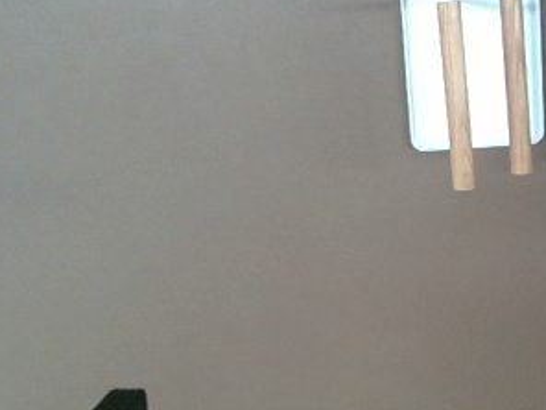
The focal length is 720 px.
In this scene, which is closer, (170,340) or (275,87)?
(275,87)

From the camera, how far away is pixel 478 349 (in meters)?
0.605

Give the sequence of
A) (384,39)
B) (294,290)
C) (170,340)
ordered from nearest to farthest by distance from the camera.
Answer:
(384,39), (294,290), (170,340)

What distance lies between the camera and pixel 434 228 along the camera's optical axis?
583 millimetres

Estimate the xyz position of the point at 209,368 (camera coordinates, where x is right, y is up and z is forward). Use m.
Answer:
(-0.054, -0.146, 0.672)

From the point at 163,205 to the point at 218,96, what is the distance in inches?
4.26

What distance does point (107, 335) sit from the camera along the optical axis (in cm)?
68.6

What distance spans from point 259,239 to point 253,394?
0.149m

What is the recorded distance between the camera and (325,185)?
596 millimetres

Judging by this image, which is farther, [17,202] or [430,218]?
[17,202]

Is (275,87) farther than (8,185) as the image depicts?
No

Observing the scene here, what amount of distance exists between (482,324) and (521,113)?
0.223 metres

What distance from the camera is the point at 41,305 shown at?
69.4 cm

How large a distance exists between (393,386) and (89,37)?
0.392 metres

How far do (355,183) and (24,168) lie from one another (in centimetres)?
28.5

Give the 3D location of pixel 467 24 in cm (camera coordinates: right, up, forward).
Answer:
(14.0, 13.1, 49.9)

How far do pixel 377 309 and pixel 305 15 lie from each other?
25.3 cm

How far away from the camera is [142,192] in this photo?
0.638 metres

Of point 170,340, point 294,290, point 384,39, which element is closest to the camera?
point 384,39

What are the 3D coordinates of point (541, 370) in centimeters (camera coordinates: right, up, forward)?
(23.1, -14.4, 59.5)

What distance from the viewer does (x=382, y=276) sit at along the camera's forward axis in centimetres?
60.7

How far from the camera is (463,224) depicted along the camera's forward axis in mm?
576

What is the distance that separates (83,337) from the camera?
69.3cm
